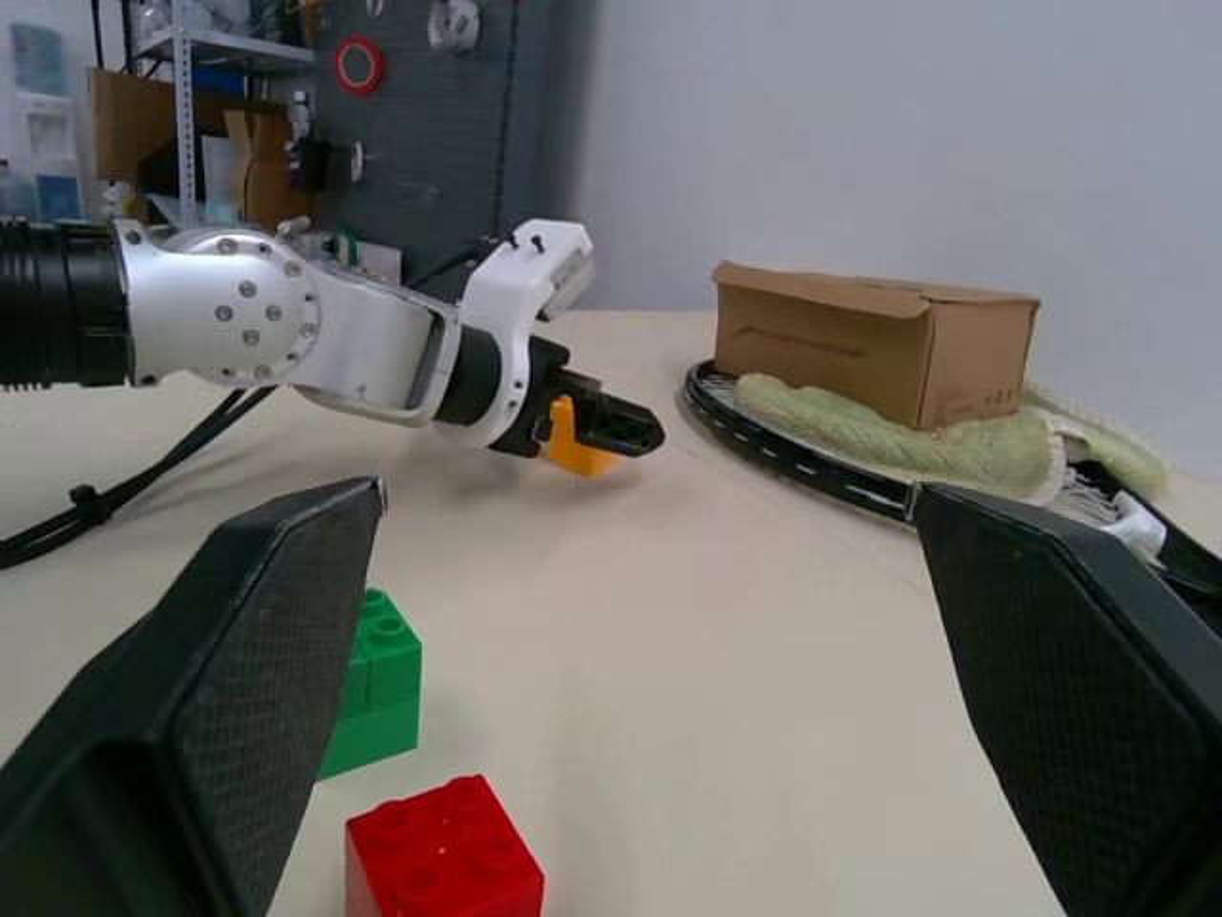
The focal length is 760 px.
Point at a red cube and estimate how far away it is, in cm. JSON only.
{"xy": [443, 851], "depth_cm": 14.9}
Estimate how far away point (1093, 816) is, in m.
0.065
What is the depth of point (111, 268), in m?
0.244
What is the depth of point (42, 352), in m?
0.237
